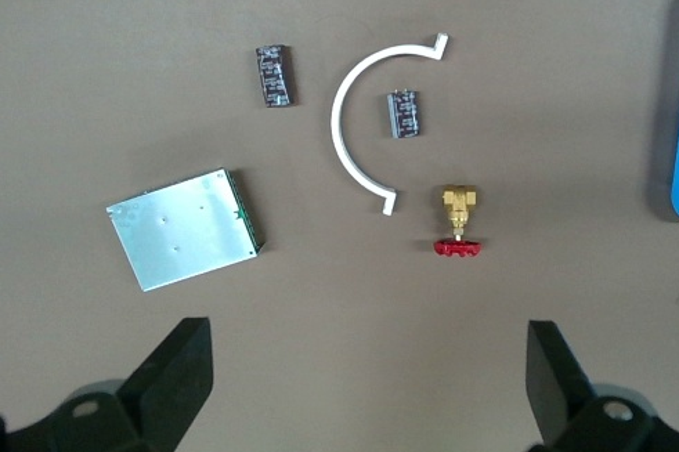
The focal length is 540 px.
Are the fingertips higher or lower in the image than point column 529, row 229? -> lower
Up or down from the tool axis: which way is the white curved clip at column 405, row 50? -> up
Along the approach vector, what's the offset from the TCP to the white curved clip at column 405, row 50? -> ~39 cm
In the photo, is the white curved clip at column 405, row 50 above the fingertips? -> yes
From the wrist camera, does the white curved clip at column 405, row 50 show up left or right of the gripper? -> right
